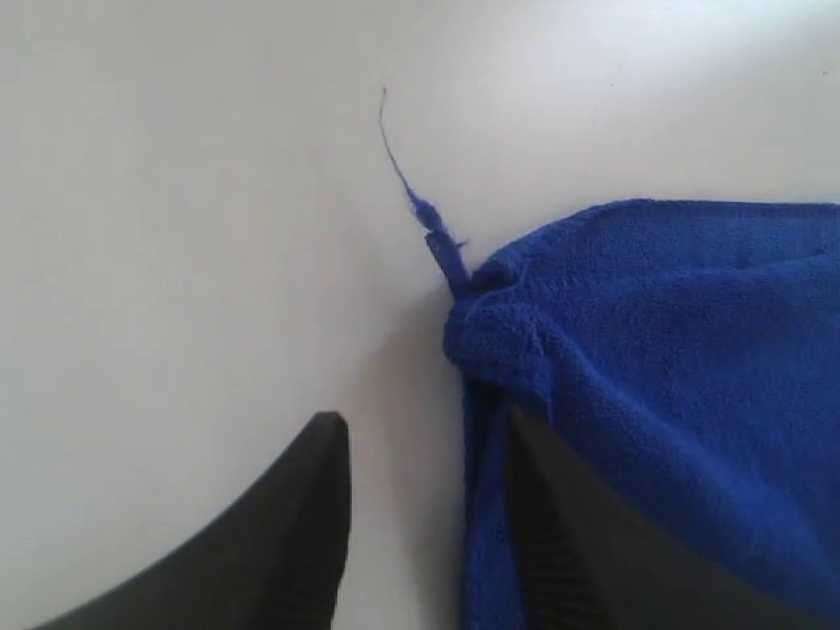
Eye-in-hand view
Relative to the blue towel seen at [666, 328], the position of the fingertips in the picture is lower.
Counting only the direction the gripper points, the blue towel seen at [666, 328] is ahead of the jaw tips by 9 cm.
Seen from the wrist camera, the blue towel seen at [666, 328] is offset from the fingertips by 8 cm to the right.
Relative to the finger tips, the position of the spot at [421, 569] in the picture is lower.
